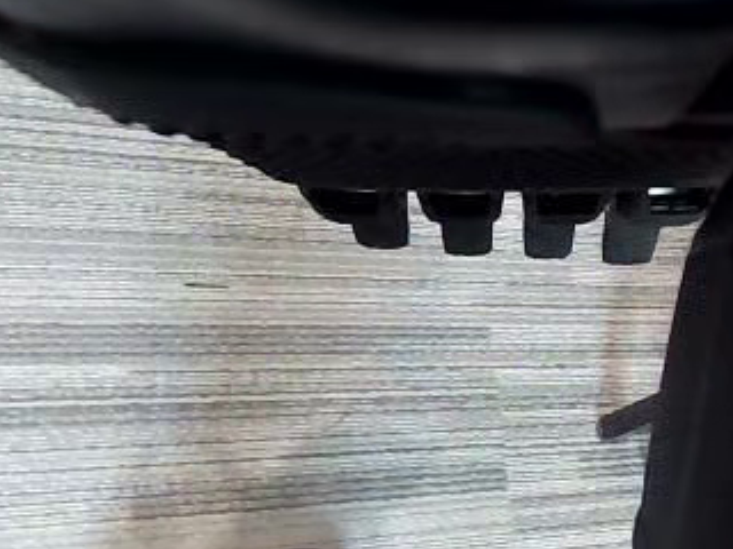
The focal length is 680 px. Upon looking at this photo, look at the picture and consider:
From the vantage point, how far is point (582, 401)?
607 mm

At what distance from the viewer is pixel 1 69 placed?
62.7cm

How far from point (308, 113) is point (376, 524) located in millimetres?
535

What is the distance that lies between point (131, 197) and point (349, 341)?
0.207 metres

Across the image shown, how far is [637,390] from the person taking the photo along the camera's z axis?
618mm

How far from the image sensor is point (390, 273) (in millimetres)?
620

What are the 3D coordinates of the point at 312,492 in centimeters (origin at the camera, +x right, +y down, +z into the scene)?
(-4.2, 17.5, 55.7)

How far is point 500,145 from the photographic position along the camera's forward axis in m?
0.068

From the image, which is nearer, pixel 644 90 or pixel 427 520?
pixel 644 90

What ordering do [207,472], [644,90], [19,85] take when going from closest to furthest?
[644,90]
[207,472]
[19,85]

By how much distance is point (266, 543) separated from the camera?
1.781ft

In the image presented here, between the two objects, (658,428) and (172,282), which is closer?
(658,428)

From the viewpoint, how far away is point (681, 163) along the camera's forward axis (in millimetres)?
66

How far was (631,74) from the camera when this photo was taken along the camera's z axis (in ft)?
0.174

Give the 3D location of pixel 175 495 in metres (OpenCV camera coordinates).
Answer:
(-0.140, 0.167, 0.547)

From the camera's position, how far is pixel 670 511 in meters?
0.062

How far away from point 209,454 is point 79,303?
0.152 metres

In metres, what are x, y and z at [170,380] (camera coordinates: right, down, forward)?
(-0.147, 0.084, 0.571)

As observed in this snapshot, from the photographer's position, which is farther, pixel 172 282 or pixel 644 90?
pixel 172 282

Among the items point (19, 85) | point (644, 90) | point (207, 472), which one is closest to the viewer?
point (644, 90)

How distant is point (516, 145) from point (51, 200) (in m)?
0.591
